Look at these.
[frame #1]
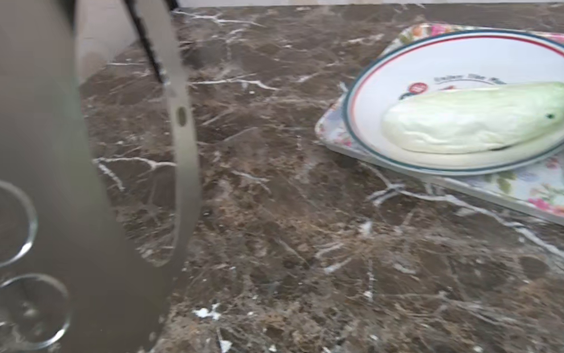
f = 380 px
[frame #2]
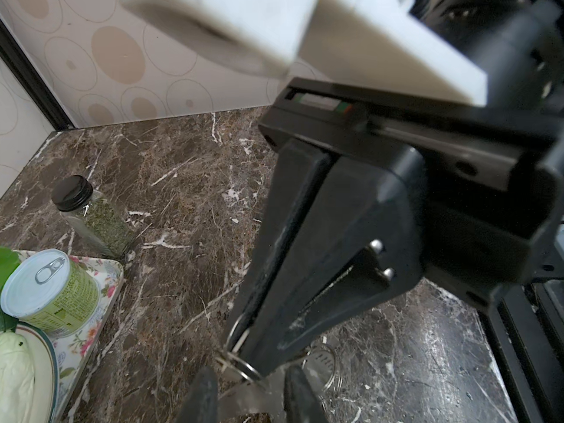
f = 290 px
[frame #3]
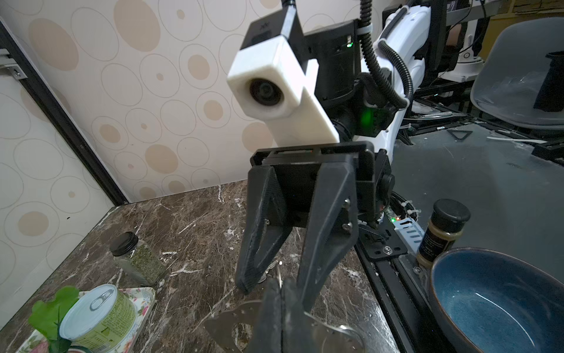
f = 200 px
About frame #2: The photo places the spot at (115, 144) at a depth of 53.0cm.
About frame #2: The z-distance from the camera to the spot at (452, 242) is 10.6cm.
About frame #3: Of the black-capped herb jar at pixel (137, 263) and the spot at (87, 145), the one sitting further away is the spot at (87, 145).
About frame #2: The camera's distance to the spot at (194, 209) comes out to 41.0cm.
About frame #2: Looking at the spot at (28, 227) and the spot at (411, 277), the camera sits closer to the spot at (411, 277).
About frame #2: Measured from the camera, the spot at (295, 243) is 9.9cm away.
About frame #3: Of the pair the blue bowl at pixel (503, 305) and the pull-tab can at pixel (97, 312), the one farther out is the pull-tab can.
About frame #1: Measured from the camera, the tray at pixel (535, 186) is 30.8cm away.
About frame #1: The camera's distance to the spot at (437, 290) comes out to 26.6cm.
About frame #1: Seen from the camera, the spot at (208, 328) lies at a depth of 28.1cm.
